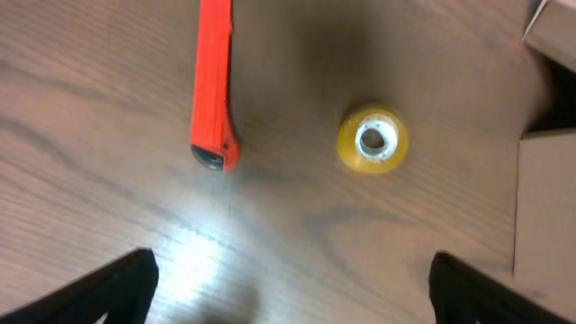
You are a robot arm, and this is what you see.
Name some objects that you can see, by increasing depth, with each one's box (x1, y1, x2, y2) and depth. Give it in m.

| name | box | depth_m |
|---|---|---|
| red utility knife | [191, 0, 239, 172] | 0.227 |
| cardboard box | [514, 129, 576, 301] | 0.249 |
| yellow tape roll | [338, 104, 409, 174] | 0.260 |

